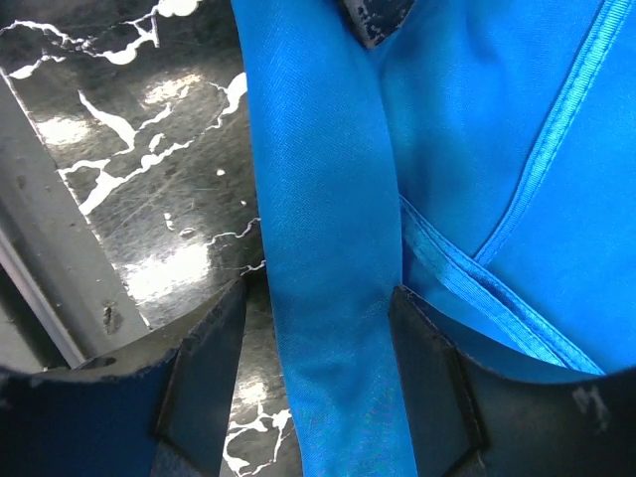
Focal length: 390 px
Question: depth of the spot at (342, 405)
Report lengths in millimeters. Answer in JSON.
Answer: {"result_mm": 153}

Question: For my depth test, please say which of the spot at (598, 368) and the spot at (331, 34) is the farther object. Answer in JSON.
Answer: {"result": "spot at (598, 368)"}

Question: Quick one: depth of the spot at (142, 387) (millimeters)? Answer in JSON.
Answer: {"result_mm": 63}

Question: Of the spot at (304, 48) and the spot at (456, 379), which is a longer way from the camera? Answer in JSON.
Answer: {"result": "spot at (304, 48)"}

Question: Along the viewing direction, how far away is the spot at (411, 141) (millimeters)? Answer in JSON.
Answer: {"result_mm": 140}

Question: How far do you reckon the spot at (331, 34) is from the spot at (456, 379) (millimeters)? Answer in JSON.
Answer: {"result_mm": 97}

